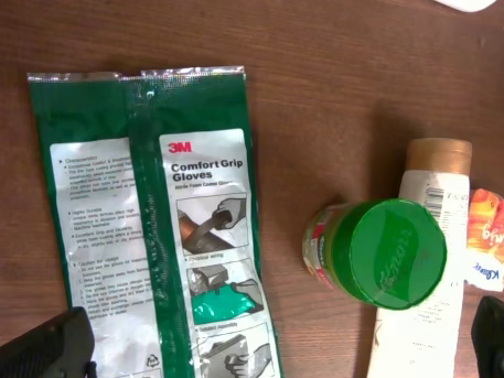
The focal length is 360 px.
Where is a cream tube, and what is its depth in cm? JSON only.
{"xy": [411, 364], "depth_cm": 27.6}
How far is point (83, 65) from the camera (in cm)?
25.3
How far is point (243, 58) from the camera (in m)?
0.282
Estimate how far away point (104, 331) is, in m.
0.095
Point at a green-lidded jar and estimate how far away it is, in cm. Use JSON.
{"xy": [375, 249], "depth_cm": 20.5}
